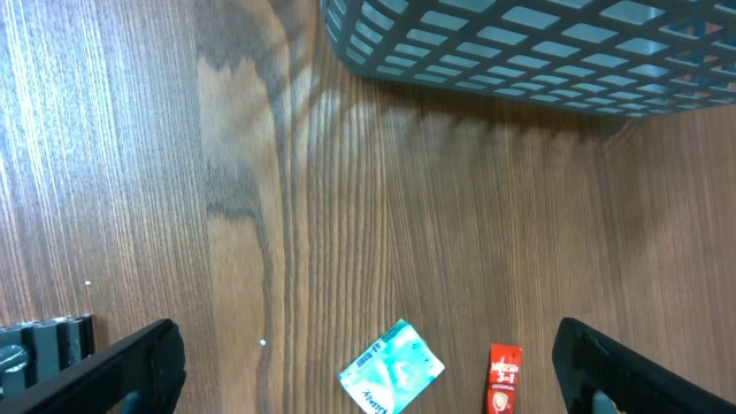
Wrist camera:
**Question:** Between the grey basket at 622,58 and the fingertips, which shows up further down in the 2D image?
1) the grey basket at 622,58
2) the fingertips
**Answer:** 2

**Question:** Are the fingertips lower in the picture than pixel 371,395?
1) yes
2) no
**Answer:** 2

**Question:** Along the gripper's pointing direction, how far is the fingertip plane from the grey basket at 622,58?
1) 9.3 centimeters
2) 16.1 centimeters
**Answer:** 2

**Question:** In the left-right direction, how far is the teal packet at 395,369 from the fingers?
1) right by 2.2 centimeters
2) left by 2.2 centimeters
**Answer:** 1

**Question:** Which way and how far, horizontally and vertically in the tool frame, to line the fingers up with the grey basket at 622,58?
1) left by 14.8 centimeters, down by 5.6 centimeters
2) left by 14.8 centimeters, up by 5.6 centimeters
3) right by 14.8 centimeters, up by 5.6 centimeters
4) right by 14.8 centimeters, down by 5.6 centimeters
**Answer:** 3

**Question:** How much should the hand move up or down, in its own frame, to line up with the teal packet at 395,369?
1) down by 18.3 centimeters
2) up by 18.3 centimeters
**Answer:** 1

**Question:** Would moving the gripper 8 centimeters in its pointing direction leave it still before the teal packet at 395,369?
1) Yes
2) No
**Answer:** 1

